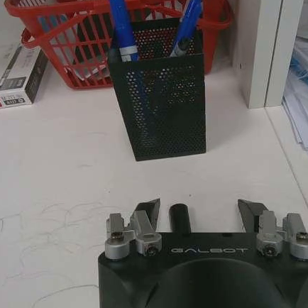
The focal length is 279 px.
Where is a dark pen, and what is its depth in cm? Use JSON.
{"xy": [178, 218], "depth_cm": 21.9}
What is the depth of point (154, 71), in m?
0.209
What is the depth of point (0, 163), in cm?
29.1
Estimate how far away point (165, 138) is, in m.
0.261
